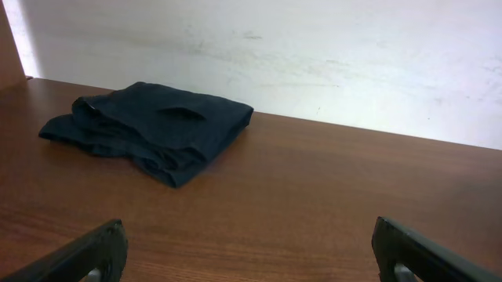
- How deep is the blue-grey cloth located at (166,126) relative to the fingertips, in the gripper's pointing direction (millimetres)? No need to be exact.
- about 324 mm
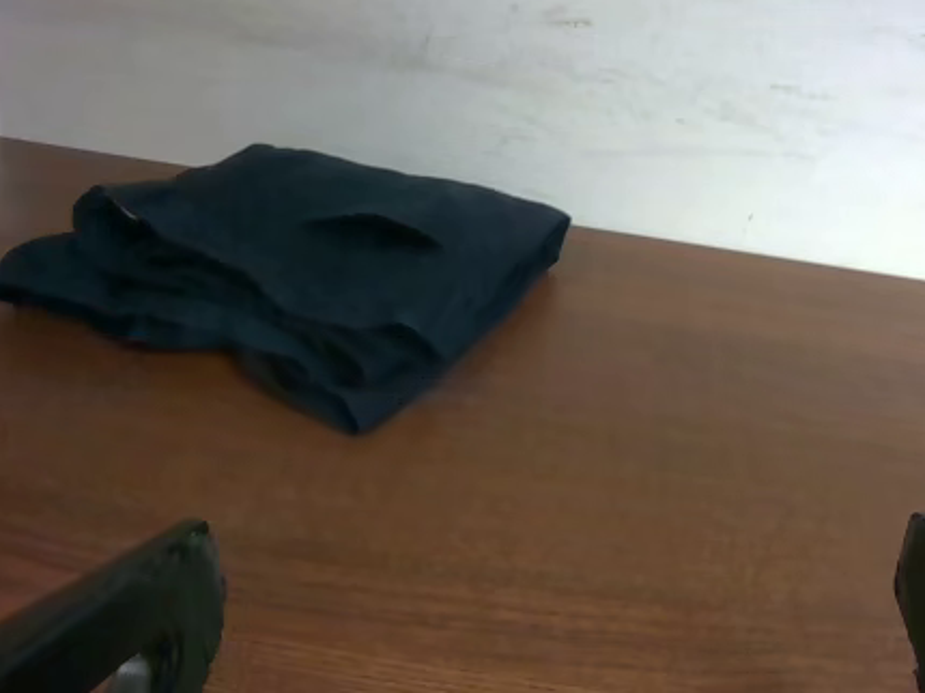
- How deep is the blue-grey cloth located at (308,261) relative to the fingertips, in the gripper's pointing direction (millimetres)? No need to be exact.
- about 327 mm
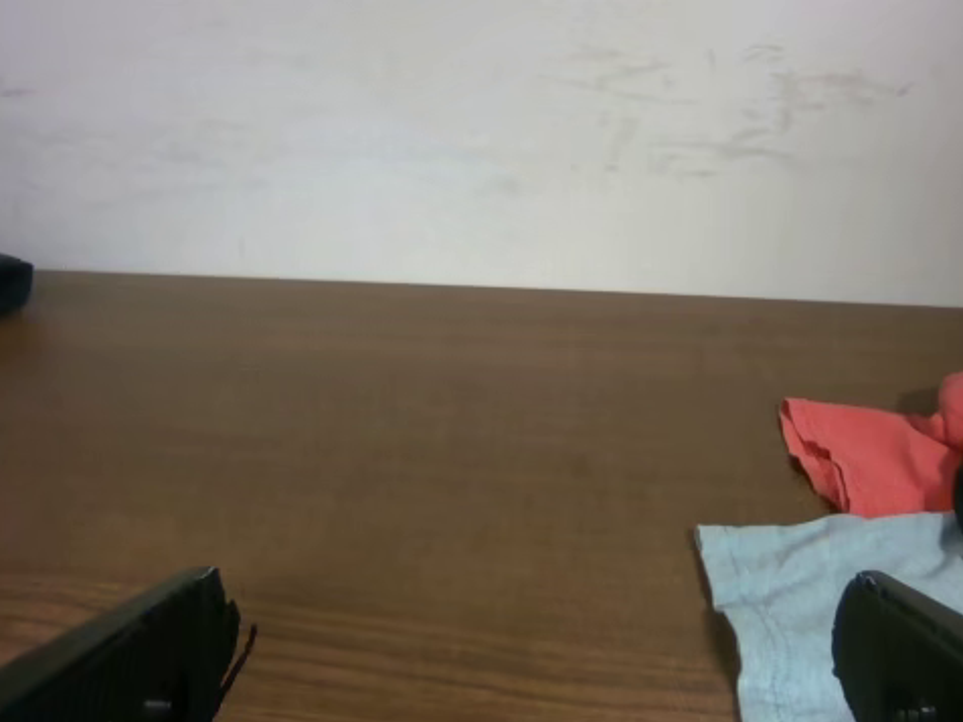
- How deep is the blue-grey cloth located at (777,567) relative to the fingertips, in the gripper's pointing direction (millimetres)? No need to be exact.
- about 178 mm
